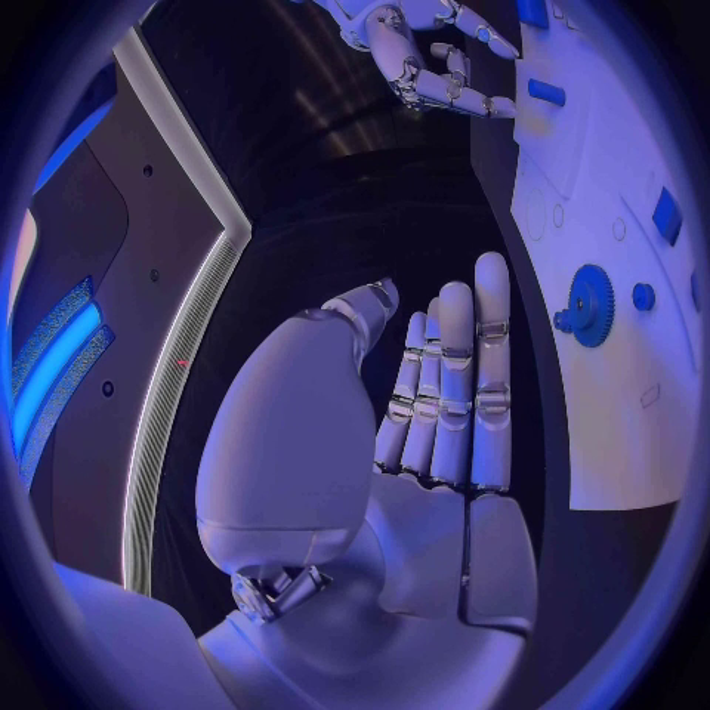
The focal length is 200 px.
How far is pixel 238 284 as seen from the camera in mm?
1216

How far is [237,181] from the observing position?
3.620 ft

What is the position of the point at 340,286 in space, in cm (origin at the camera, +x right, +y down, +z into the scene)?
(-8.0, -26.7, 93.0)

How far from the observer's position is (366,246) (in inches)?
38.24

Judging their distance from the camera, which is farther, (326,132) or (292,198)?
(292,198)

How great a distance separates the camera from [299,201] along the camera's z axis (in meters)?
1.29

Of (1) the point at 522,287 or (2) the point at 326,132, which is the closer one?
(1) the point at 522,287

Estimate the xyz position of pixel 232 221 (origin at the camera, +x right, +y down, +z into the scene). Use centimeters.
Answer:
(-97.8, -85.2, 127.0)

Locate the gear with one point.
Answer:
[590, 306]

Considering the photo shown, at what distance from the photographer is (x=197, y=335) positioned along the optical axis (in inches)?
43.99

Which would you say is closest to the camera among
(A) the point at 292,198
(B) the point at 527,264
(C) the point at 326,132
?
(B) the point at 527,264

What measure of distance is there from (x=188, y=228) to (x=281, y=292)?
2.970 ft

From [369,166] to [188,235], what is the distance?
1.31 meters

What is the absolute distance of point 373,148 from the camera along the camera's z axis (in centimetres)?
96.5

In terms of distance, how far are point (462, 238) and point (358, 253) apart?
51.1cm

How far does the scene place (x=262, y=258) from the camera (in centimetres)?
123.0

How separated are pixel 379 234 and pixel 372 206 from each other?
21.0cm

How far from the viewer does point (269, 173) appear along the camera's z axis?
1094 millimetres
